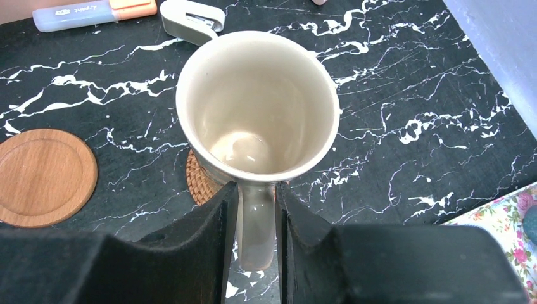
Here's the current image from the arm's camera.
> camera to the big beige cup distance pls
About 187 millimeters.
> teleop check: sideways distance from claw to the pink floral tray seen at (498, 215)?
292 millimeters right.
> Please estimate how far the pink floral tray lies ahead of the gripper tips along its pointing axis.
About 71 millimeters.
